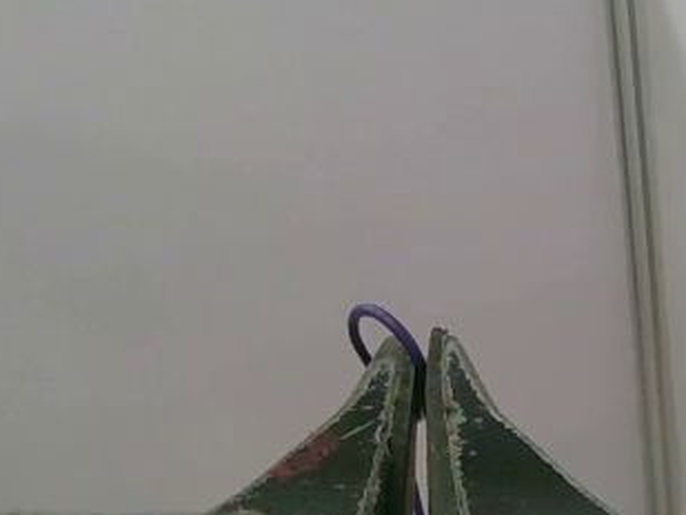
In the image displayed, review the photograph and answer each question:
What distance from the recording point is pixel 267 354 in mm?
859

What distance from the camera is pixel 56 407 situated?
0.806 meters

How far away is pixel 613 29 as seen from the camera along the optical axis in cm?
90.9

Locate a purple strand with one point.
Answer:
[407, 338]

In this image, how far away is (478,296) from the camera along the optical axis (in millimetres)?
927

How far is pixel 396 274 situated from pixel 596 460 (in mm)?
363

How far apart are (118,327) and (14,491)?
16.8cm

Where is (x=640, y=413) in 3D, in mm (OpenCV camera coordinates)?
(364, 192, 1033)

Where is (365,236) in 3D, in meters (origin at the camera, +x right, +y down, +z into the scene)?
(0.024, -0.021, 0.871)

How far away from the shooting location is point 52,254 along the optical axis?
782 mm

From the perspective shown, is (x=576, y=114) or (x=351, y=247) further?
(x=576, y=114)

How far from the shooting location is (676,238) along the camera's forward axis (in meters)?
0.939

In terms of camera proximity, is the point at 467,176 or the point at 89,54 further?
the point at 467,176

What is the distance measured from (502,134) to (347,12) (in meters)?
0.208

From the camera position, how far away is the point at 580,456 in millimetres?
1015

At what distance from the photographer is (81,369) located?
807mm

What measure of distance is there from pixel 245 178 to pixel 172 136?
7.6cm

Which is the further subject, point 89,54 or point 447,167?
point 447,167
